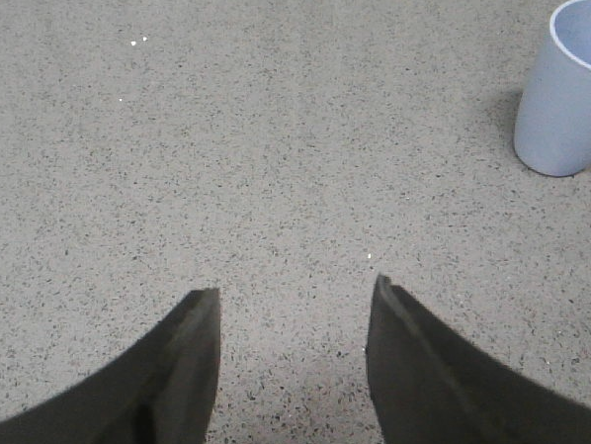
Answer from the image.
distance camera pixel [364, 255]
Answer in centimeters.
Approx. 33.1 centimeters.
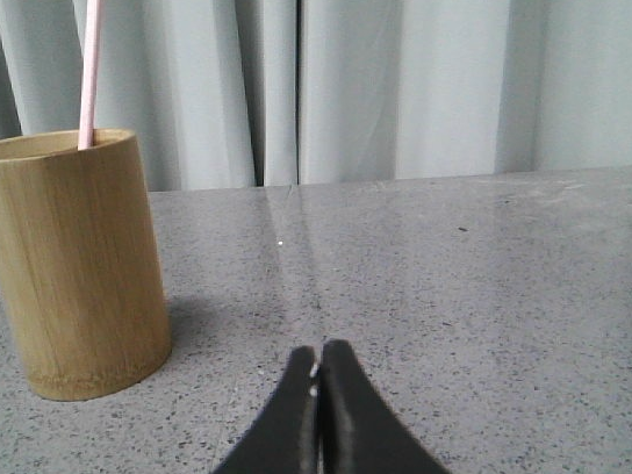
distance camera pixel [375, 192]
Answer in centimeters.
Approx. 63.2 centimeters.
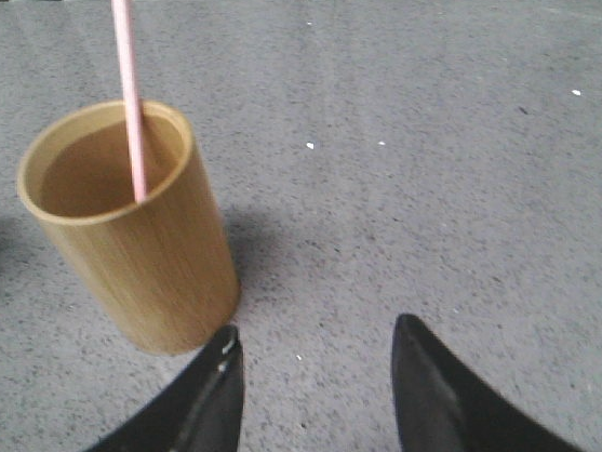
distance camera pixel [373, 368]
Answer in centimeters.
Approx. 30.9 centimeters.
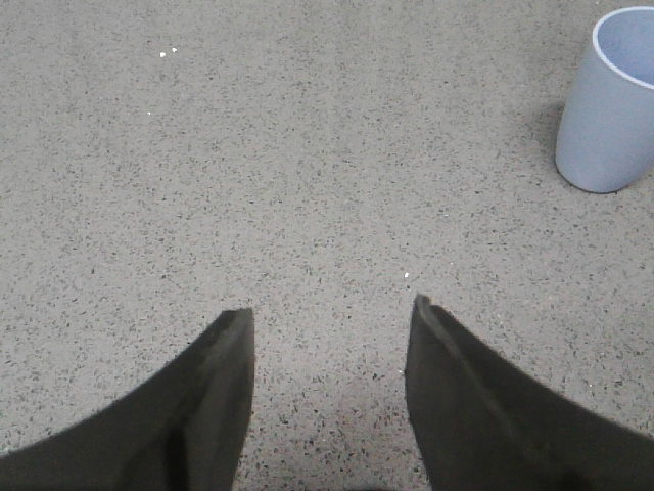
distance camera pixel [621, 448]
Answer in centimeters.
Approx. 6.4 centimeters.
